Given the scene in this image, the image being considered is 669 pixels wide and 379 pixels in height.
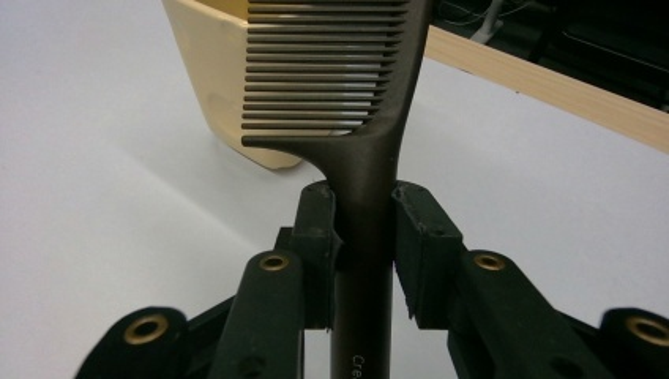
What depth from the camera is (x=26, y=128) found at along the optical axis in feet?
0.85

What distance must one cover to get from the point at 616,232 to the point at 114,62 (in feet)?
1.38

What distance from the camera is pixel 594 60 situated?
0.83 metres

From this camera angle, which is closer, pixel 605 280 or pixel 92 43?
pixel 605 280

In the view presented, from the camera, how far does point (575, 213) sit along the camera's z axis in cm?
23.0

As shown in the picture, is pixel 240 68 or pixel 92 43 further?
pixel 92 43

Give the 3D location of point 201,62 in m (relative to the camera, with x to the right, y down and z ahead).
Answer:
(-0.073, -0.070, 0.189)

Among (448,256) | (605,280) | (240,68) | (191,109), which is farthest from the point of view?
(191,109)

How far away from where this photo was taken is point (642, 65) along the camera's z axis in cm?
75.6

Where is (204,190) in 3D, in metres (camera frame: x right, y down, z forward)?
(-0.087, 0.001, 0.231)

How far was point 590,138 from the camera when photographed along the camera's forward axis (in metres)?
0.27

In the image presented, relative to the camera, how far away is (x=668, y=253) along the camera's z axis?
0.709 feet

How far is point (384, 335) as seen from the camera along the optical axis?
3.43 inches

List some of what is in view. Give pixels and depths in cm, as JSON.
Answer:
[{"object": "comb", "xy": [355, 87], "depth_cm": 8.3}, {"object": "cup", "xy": [216, 71], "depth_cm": 18.5}]

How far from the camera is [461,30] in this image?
1.50m

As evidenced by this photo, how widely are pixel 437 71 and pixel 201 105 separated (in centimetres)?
20.8

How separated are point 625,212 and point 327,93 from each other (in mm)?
254

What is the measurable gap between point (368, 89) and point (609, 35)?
3.257 feet
